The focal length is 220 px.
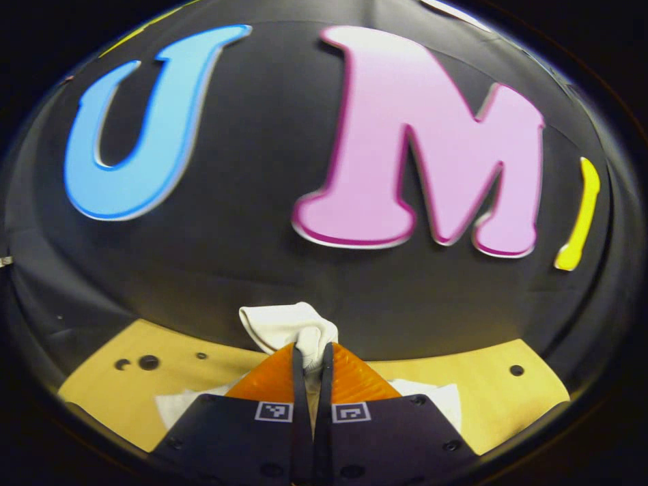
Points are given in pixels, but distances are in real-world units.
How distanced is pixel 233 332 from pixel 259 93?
368 mm

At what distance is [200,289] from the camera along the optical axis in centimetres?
24.9

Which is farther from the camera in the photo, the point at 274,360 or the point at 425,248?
the point at 425,248

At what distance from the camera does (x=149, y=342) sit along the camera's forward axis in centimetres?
31.7

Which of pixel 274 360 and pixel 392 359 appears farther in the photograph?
pixel 392 359

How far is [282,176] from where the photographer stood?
0.188 metres

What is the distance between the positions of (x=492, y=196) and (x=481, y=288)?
14.9cm

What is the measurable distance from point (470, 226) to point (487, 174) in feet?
0.237

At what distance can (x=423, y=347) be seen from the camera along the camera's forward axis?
1.046 ft

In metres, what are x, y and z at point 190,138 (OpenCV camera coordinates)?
(-0.131, -0.120, 0.164)

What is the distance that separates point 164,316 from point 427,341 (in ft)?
1.543

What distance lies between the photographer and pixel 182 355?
320mm

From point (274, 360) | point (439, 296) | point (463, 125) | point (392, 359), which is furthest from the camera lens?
point (392, 359)

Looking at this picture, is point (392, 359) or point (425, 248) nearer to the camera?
point (425, 248)

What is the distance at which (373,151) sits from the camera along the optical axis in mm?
177

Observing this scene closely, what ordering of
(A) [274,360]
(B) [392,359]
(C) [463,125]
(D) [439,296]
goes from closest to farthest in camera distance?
1. (A) [274,360]
2. (C) [463,125]
3. (D) [439,296]
4. (B) [392,359]

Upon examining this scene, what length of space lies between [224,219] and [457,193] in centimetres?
24.2

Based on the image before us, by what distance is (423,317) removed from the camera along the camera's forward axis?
273 millimetres

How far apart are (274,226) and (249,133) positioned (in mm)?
106

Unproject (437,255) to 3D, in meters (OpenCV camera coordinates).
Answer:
(0.130, 0.016, 0.225)

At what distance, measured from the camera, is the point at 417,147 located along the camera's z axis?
173mm

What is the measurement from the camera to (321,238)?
21.0 cm

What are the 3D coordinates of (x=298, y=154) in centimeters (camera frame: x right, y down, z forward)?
(-2.2, -9.0, 18.1)
